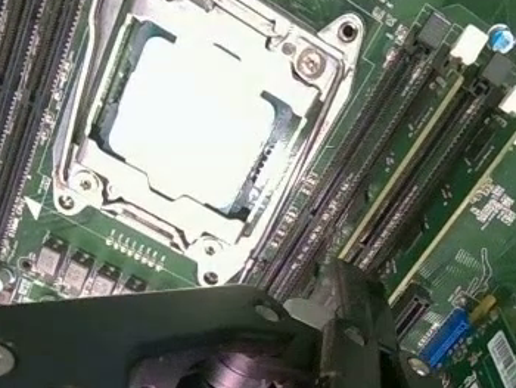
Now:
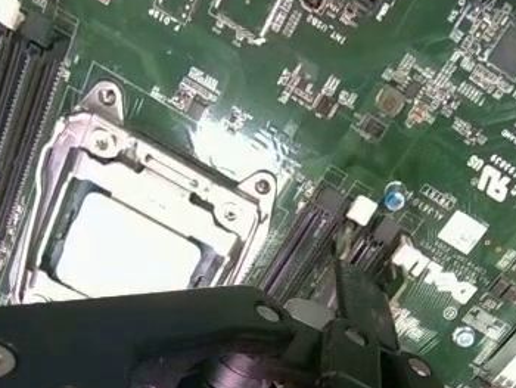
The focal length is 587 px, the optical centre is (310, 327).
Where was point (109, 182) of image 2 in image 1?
[174, 23]
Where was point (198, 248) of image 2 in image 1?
[272, 106]
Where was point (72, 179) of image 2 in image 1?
[131, 22]
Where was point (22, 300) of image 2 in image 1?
[67, 179]
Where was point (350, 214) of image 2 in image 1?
[454, 52]
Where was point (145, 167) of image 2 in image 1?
[216, 5]
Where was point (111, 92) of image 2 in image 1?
out of view
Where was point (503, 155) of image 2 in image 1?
out of view
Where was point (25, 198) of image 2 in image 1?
[74, 53]
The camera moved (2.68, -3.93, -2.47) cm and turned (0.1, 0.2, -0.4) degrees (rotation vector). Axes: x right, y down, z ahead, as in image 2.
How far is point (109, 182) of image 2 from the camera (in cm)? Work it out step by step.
Match in image 1: (174, 23)
Lens distortion: small
With the camera's turn undone = (174, 23) rotated by (-0.1, -0.2, 0.4) degrees = (174, 23)
Parallax in y = 23 - 182 = -159 px
Pixels from centre = 23 - 327 = -304 px
Depth = (focal length × move down - pixels from centre × move ahead) / parallax = (587 × (-3.93) - (-304) × (-2.47)) / (-159) = (-2306.91 - 750.88) / (-159) = -3057.79 / (-159) = 19.2 cm
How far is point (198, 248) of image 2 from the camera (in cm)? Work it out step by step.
Match in image 1: (272, 106)
Lens distortion: small
With the camera's turn undone = (272, 106) rotated by (-0.1, -0.2, 0.4) degrees = (272, 107)
Parallax in y = 107 - 248 = -141 px
Pixels from centre = 107 - 327 = -220 px
Depth = (focal length × move down - pixels from centre × move ahead) / parallax = (587 × (-3.93) - (-220) × (-2.47)) / (-141) = (-2306.91 - 543.4) / (-141) = -2850.31 / (-141) = 20.2 cm
